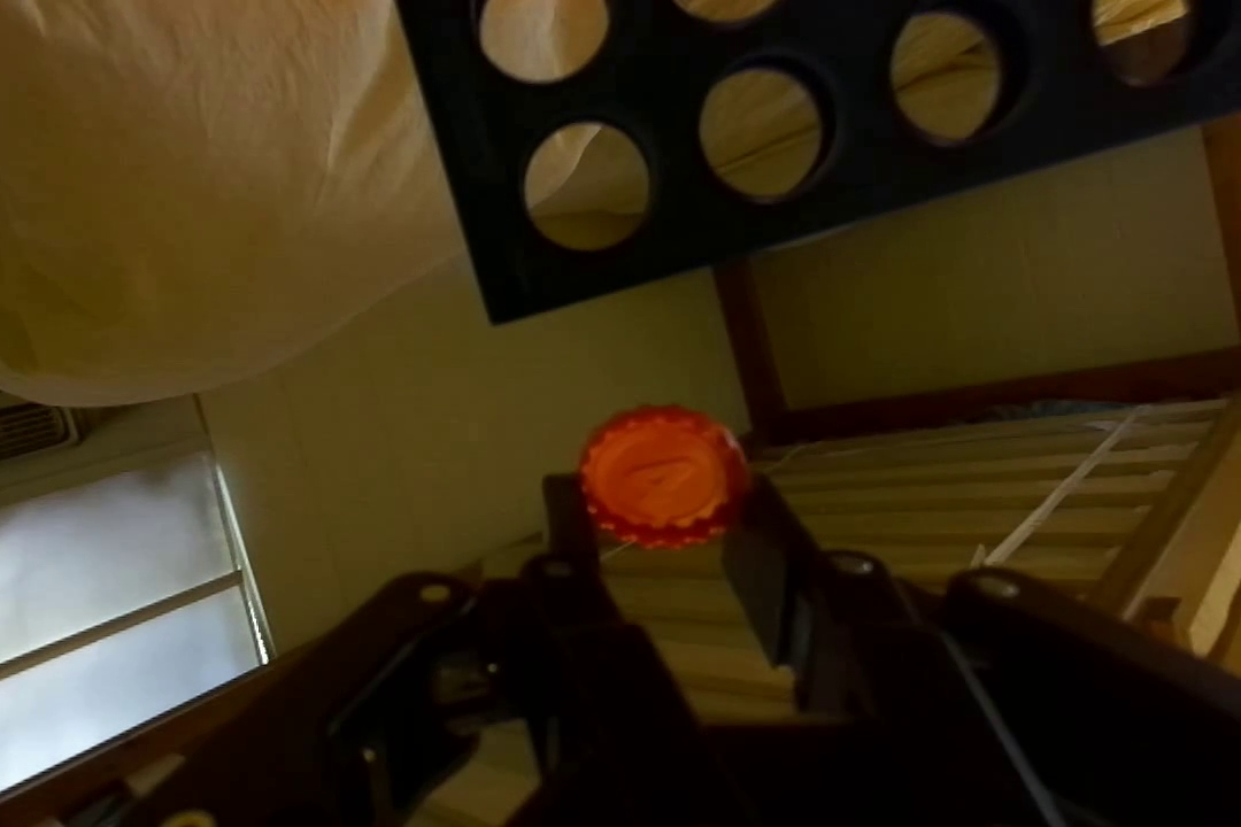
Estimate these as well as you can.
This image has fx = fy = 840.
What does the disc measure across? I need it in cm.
3.2
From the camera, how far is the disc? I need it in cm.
15.8
